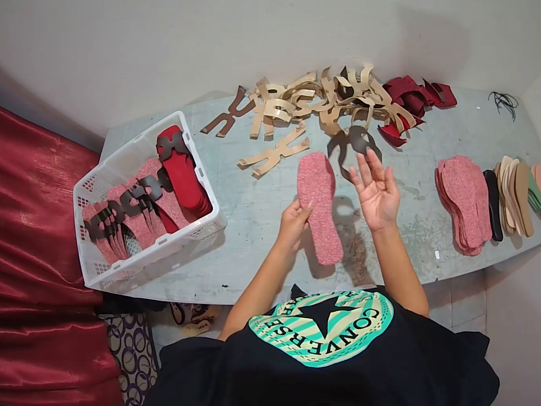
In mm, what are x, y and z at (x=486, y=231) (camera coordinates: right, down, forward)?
(607, 92, 476)

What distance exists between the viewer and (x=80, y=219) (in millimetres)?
573

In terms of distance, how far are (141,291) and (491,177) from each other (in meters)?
1.156

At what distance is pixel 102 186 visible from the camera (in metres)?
0.674

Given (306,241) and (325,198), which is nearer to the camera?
(325,198)

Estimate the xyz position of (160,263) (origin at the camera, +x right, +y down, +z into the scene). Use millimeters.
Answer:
(-331, 183, 652)

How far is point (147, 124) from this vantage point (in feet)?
2.693

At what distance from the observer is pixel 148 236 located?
2.034 feet

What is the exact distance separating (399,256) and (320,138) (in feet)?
1.448

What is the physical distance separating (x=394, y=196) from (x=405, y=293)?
0.171 meters

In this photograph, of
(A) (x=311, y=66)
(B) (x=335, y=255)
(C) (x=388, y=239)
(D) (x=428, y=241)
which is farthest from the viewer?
(A) (x=311, y=66)

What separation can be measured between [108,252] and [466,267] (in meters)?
1.048

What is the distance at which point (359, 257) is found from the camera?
58.2 cm

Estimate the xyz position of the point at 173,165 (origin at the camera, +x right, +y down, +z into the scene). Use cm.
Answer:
(-24.9, -9.3, 57.9)

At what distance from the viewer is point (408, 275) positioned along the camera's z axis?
34.9 centimetres

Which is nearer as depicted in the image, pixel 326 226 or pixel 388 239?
pixel 388 239

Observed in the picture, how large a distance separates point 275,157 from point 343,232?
0.286m

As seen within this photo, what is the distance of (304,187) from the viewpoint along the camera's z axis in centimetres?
50.6

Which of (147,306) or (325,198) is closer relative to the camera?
(325,198)

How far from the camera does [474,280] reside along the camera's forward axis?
3.466 feet

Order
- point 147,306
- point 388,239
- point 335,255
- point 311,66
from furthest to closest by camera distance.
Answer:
point 147,306 → point 311,66 → point 335,255 → point 388,239

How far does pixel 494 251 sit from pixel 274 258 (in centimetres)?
69.4

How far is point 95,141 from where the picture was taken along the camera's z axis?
2.722ft
